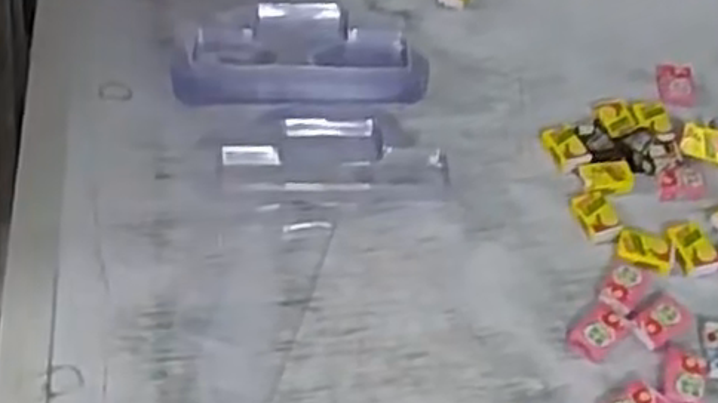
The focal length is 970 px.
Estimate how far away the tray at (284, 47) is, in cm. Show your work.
Endpoints: (170, 66), (428, 66)
True size ≈ 15.0 cm
Size in the image = 428 − 170 = 258 px
Depth = focal length × true size ÷ size in the image = 970 × 15.0 ÷ 258 = 56.4 cm
